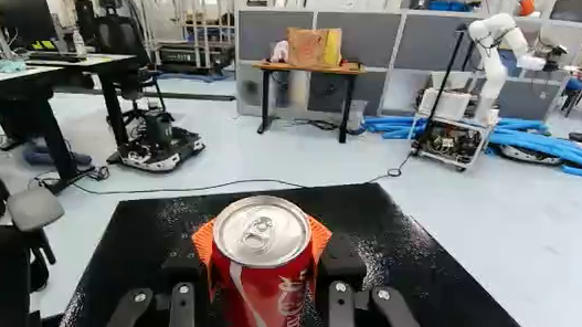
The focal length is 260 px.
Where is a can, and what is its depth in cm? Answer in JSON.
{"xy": [263, 251], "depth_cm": 12.7}
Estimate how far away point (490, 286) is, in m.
1.28
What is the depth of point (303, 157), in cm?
244.5
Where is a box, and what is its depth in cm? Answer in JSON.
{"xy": [314, 48], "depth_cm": 209.9}
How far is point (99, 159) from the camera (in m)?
2.27
